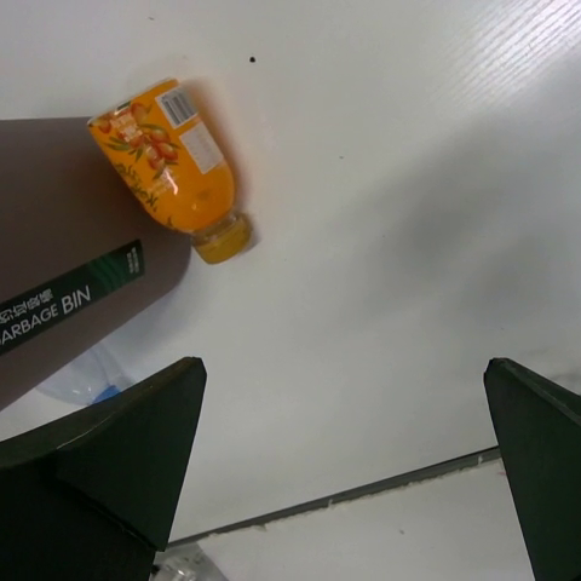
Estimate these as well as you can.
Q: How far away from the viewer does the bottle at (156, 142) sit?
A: 0.281 meters or so.
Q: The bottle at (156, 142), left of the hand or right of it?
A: I'm going with left.
